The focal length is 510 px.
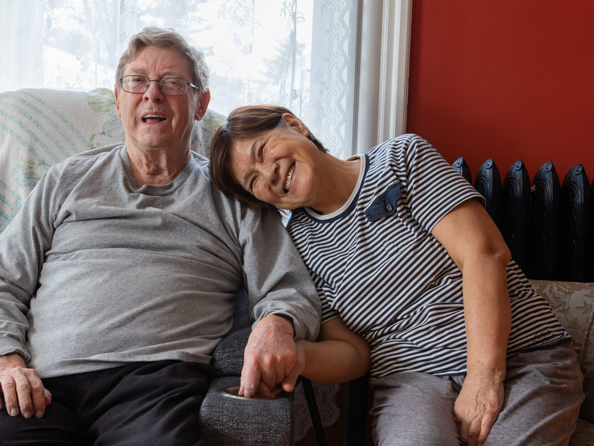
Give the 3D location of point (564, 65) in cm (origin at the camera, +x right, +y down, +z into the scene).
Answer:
(105, -61, 201)

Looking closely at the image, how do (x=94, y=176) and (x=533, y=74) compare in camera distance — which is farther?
(x=533, y=74)

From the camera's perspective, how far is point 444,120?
207cm

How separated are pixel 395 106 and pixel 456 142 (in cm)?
29

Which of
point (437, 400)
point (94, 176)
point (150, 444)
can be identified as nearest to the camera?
point (150, 444)

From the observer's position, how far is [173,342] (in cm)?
118

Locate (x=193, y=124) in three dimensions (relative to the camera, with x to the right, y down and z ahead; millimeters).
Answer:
(-308, -290, 1489)

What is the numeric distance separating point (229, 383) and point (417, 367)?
1.48 feet

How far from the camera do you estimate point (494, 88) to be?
6.67ft

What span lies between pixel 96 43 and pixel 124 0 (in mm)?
181

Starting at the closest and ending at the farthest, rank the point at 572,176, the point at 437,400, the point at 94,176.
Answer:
the point at 437,400, the point at 94,176, the point at 572,176

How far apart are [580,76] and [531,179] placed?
44 cm

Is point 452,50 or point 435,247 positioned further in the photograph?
point 452,50

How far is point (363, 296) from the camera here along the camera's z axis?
128 centimetres

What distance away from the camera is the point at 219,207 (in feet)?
4.69

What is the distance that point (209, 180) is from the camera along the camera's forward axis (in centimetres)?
147

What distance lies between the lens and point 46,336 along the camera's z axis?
1173mm

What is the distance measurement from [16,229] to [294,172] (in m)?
0.75

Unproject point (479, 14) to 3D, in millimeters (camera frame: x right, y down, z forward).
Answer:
(717, -821, 2012)

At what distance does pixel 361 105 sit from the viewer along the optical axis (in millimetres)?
2073

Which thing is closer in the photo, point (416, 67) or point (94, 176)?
point (94, 176)

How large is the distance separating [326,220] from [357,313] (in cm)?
27

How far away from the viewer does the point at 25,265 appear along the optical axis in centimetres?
128
